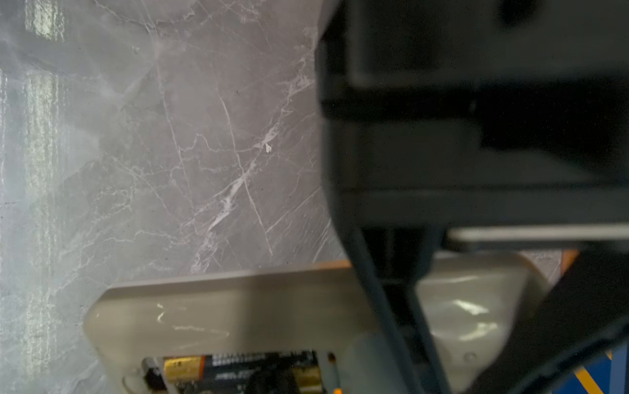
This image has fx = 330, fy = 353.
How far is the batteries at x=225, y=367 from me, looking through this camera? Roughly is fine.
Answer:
0.09 m
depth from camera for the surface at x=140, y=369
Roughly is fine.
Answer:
0.09 m
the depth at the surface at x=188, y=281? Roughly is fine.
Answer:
0.09 m
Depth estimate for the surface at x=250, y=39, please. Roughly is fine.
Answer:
0.29 m
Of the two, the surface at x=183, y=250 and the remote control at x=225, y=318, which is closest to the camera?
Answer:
The remote control at x=225, y=318
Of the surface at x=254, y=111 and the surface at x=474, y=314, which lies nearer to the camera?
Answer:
The surface at x=474, y=314
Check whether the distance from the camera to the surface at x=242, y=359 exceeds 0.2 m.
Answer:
No
